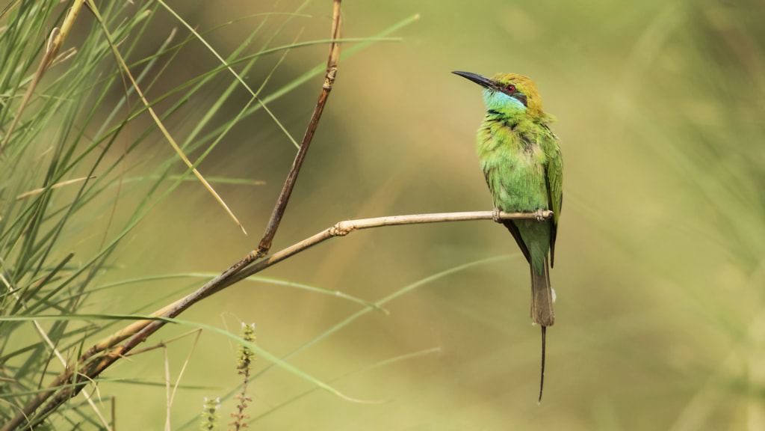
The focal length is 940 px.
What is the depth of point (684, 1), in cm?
53.7
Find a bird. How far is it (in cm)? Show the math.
Position in the image: (523, 179)
Edge pixels: (505, 73), (539, 400)
Size in pixels = √((539 - 505)² + (400 - 73)²) = 329 px
True size ≈ 20.0 cm
Distance = focal length · true size / size in pixels = 940 · 20.0 / 329 = 57.1 cm
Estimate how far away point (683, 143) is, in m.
0.574
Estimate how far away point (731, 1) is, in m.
0.521
